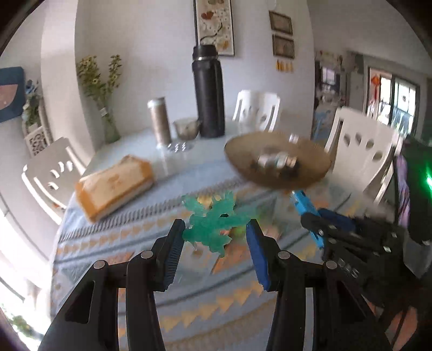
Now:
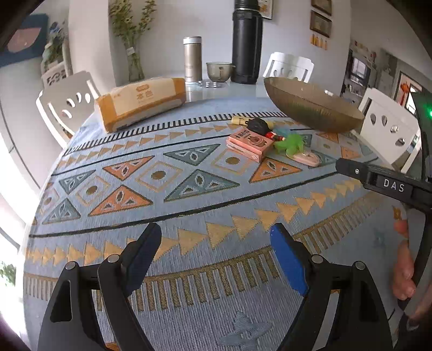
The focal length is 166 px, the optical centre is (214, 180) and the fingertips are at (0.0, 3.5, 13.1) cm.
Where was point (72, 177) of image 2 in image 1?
[73, 267]
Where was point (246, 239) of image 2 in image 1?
[209, 320]
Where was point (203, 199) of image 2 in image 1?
[175, 292]
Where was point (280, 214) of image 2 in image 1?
[235, 299]
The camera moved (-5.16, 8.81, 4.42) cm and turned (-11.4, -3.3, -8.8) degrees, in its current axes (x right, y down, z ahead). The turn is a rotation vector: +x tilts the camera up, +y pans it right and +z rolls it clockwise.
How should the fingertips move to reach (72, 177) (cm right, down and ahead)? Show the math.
In image 1: (73, 267)
Lens distortion: too large to triangulate
Depth ≈ 19.7 cm
Right of the camera ≈ -22.9 cm
Down from the camera ≈ -0.5 cm
From the fingertips = (right, down, depth) - fingertips = (-22.9, -0.5, 19.7) - (0.0, 3.5, 13.1) = (-22.9, -4.0, 6.6) cm
Is that point where the fingertips would close? no
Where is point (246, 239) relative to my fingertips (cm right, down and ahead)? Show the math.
In image 1: (209, 320)
Lens distortion: too large to triangulate
Depth ≈ 14.4 cm
Right of the camera ≈ 3.0 cm
Down from the camera ≈ 5.4 cm
From the fingertips = (right, down, depth) - fingertips = (3.0, 5.4, 14.4) - (0.0, 3.5, 13.1) = (3.0, 1.9, 1.3) cm
Is that point where the fingertips would close? no
